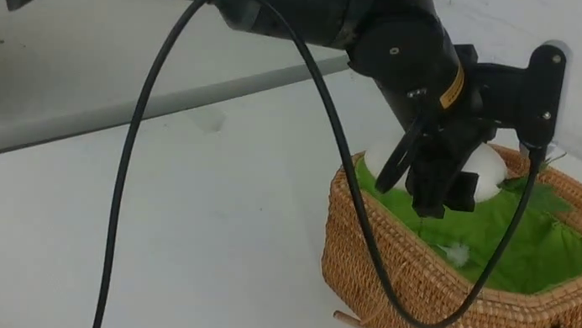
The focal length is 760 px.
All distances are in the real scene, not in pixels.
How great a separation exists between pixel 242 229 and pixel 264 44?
51.4cm

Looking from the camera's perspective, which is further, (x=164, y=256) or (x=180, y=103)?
(x=180, y=103)

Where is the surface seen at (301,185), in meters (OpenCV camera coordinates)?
(0.013, 0.027, 0.967)

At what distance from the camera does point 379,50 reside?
1.546 ft

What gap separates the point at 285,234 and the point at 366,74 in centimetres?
41.4

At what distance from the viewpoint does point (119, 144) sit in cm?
104.5

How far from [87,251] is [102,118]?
328mm

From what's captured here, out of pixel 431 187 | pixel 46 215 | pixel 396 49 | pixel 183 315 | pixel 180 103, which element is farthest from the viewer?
pixel 180 103

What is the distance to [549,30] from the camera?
1050 millimetres

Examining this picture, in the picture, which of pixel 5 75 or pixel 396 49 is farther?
pixel 5 75

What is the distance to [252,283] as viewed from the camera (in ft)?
2.617

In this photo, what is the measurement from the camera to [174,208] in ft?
3.008

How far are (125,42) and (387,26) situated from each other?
94.6 centimetres

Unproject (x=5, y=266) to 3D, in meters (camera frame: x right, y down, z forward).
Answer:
(-0.304, 0.109, 0.813)

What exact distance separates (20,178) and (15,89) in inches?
9.82

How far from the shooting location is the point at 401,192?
780 mm

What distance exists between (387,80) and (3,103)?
30.99 inches

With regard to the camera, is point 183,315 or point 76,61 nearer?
point 183,315

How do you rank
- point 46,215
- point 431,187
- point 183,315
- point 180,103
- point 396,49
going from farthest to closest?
point 180,103 → point 46,215 → point 183,315 → point 431,187 → point 396,49

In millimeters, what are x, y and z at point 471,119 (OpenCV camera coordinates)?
(131, -33, 555)

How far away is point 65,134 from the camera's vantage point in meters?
1.107

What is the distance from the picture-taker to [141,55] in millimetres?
1283

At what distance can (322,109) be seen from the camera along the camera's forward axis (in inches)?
45.43
